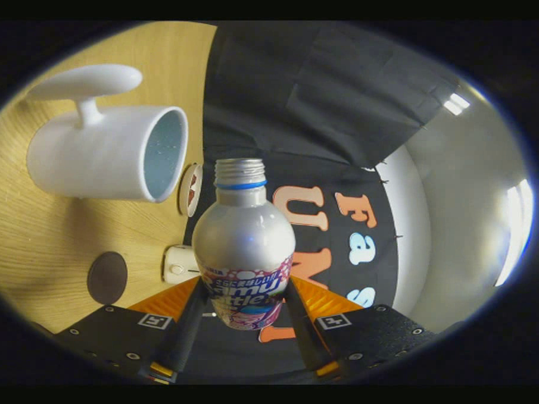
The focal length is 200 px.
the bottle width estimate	6.0 centimetres
